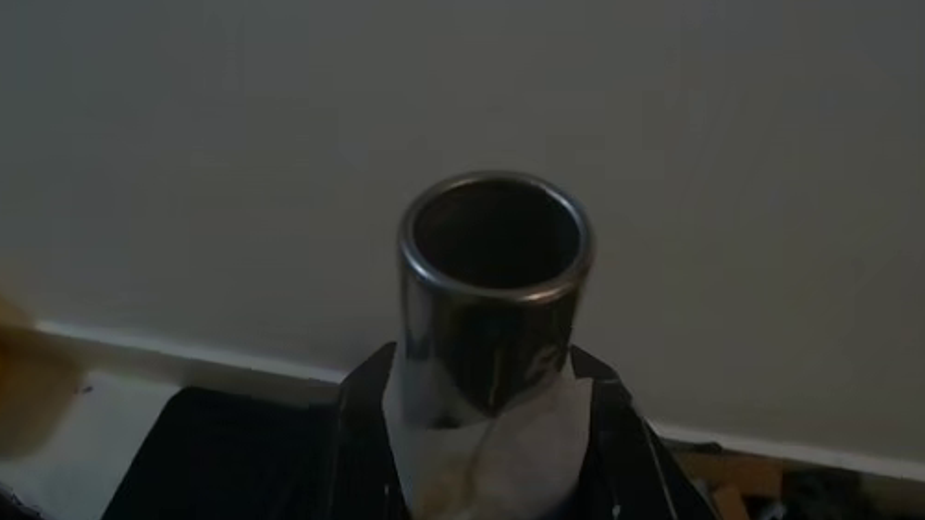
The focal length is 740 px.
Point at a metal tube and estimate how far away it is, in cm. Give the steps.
Location: (494, 243)
Edge pixels: (494, 172), (498, 411)
Span in pixels = sqrt((498 - 494)**2 + (411 - 172)**2) = 239 px
Actual span ~ 2.3 cm
Distance = focal length * actual span / span in pixels = 740 * 2.3 / 239 = 7.1 cm
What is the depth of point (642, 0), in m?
0.292
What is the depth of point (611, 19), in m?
0.302
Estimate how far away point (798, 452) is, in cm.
49.4
